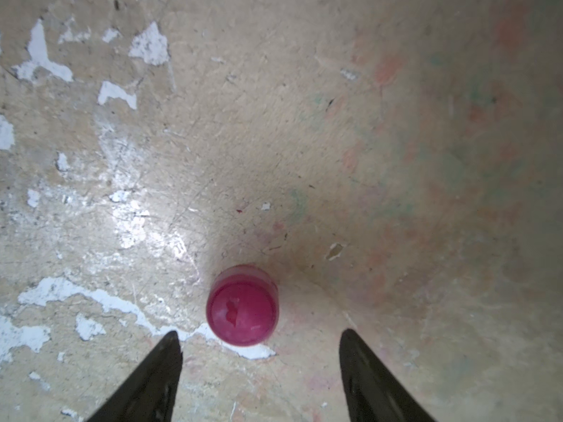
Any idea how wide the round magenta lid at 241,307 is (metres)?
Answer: About 0.033 metres.
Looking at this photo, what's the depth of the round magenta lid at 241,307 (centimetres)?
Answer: About 10.5 centimetres from the camera.
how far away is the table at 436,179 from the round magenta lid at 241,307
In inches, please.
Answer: Around 3.9 inches, point to point.
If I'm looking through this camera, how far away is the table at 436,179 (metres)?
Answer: 0.105 metres from the camera.
